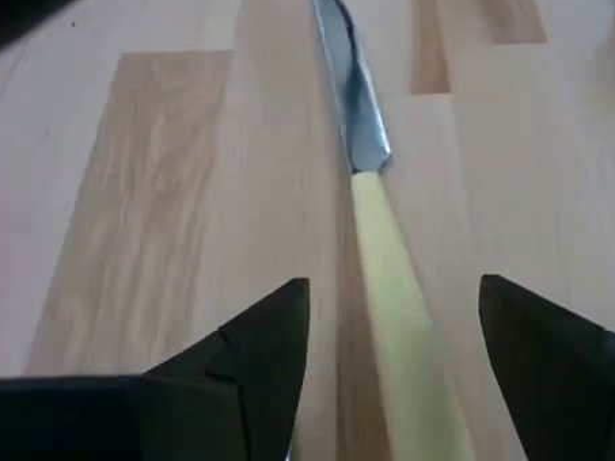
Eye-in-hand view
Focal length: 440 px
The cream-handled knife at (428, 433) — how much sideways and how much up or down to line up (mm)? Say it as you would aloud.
right nine millimetres; down forty millimetres
